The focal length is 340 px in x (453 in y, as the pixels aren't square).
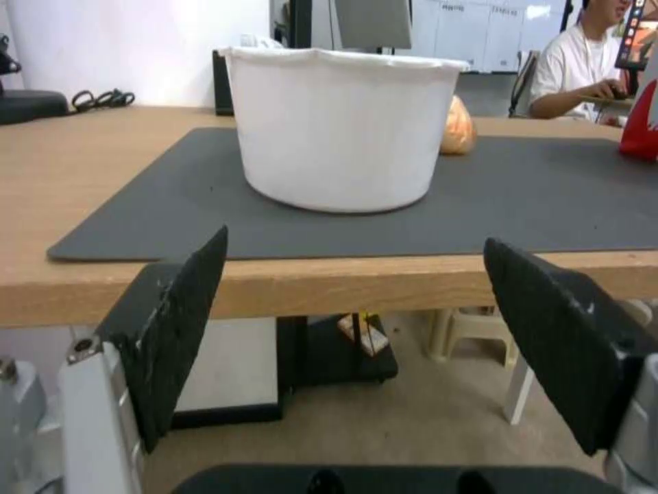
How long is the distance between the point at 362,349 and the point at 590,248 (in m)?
1.092

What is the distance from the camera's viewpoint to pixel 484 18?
277.4cm

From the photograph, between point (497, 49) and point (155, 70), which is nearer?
point (155, 70)

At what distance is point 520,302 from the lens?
0.345 ft

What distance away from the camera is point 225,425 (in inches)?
42.76

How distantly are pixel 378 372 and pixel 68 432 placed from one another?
123.1cm

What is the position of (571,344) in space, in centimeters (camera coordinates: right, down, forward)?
(6.3, 1.8, 8.5)

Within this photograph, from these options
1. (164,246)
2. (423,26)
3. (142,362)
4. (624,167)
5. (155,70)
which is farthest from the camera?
(423,26)

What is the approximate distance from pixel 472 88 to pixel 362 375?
8.862ft

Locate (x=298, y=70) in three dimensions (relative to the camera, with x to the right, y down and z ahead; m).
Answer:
(-0.021, -0.095, 0.236)

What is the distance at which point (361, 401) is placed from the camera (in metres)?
1.188

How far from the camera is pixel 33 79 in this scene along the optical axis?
0.741 metres

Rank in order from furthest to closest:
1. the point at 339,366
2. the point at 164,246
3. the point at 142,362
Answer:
the point at 339,366 → the point at 164,246 → the point at 142,362

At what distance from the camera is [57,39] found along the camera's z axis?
2.381 ft

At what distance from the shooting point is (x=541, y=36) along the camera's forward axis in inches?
113.36

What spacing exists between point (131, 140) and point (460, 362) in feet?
4.272

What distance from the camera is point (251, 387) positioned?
1.064 metres

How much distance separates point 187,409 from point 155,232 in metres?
0.957

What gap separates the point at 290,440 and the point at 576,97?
71.15 inches

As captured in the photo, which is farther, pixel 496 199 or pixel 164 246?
pixel 496 199

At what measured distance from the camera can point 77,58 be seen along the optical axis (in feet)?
2.433

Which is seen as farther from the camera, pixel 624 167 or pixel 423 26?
pixel 423 26

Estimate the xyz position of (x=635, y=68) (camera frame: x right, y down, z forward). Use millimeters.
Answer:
(1190, -524, 1277)
